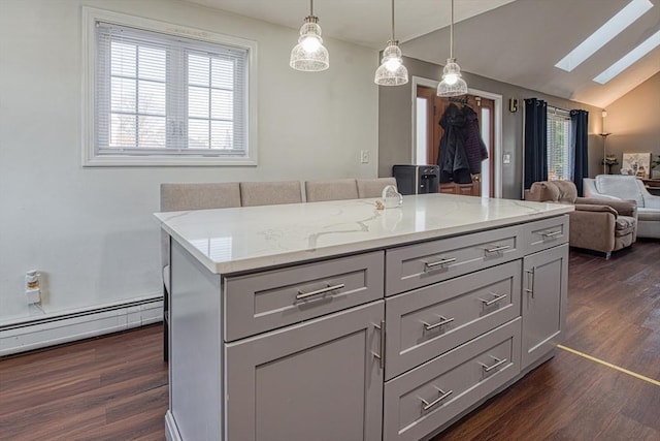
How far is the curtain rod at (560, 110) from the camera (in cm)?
673.8
